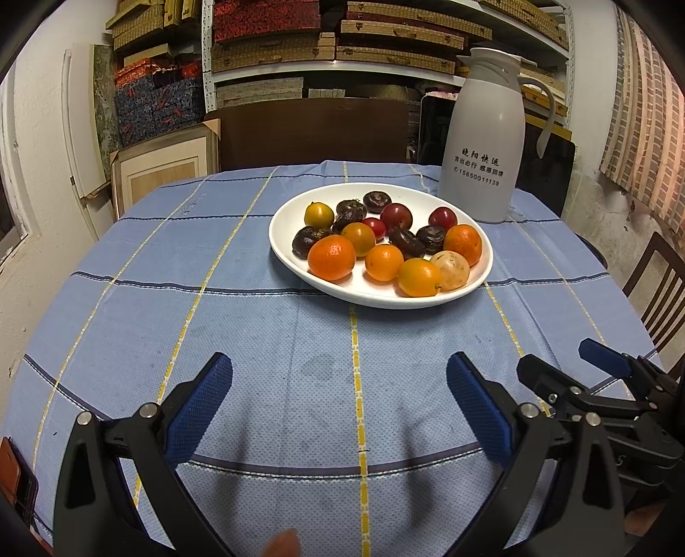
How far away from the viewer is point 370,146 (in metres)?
1.04

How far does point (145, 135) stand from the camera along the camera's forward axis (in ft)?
3.06

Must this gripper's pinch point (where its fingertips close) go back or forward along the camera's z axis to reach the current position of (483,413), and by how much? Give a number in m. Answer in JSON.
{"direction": "back", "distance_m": 0.060}

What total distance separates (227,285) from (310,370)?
0.439ft

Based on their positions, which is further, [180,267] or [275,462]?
[180,267]

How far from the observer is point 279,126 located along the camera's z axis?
0.96 metres

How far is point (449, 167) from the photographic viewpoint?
1.263 ft

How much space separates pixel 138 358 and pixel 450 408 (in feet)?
0.89

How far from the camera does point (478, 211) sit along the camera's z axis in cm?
38.2

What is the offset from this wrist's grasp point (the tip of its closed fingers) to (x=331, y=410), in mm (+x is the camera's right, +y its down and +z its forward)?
(-5, 55, 38)

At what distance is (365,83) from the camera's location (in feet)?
3.09

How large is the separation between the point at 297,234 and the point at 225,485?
9.55 inches

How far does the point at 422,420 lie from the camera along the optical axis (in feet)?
0.53

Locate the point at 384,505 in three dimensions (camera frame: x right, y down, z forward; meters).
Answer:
(0.028, 0.137, 0.116)

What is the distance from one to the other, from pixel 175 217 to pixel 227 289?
246 mm

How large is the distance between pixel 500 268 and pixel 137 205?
68.5 cm

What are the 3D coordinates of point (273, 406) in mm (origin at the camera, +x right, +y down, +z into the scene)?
(-46, 88, 168)

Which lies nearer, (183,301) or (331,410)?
(331,410)

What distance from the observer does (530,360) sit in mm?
119

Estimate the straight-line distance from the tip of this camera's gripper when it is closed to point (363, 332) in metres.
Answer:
0.09

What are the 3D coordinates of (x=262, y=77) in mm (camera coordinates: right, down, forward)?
(-336, -898, 867)

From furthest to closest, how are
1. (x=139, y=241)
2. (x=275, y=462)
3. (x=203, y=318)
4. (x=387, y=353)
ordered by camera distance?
(x=139, y=241) > (x=203, y=318) > (x=387, y=353) > (x=275, y=462)

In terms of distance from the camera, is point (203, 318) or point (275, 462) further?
point (203, 318)

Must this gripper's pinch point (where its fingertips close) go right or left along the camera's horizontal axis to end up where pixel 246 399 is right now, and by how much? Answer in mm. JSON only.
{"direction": "left", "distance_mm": 67}

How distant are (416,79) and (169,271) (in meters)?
1.27

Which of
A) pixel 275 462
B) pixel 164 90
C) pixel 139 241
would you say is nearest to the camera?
pixel 275 462

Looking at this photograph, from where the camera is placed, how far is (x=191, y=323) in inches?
8.74
